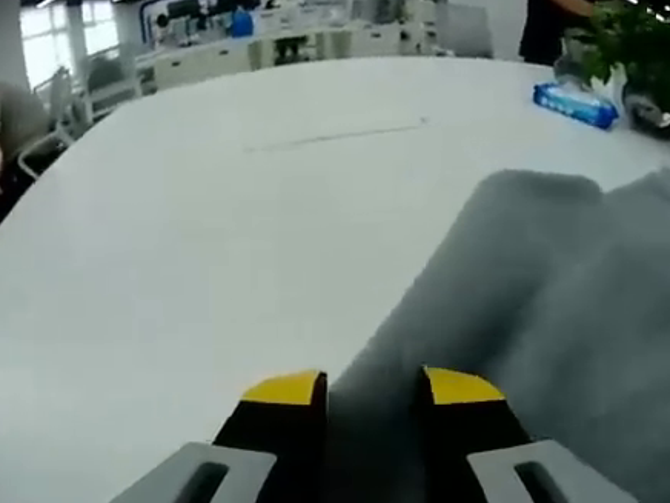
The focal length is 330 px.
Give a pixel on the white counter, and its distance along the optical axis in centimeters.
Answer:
(200, 260), 22.1 centimeters

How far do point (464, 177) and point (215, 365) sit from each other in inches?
9.89

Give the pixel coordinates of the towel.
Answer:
(583, 337)

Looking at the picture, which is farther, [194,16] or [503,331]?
[194,16]

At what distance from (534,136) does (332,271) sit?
0.341 metres

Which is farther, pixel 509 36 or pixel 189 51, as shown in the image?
pixel 509 36

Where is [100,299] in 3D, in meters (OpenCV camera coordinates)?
(-0.177, 0.038, 0.197)

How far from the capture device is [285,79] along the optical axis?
2.149 ft

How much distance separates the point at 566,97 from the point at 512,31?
8.639 feet

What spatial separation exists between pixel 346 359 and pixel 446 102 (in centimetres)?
45.6

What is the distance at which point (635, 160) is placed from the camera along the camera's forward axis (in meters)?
0.301

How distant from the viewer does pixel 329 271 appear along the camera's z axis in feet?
0.665

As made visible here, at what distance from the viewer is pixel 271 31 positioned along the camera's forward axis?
232.2cm

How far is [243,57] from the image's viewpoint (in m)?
1.989

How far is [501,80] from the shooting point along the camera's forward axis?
2.003ft

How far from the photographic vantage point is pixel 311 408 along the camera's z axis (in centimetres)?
8.4

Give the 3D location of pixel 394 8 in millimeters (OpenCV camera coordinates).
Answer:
(519, -2352, 2487)

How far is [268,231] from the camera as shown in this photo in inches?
9.40

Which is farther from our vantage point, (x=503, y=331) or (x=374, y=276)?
(x=374, y=276)
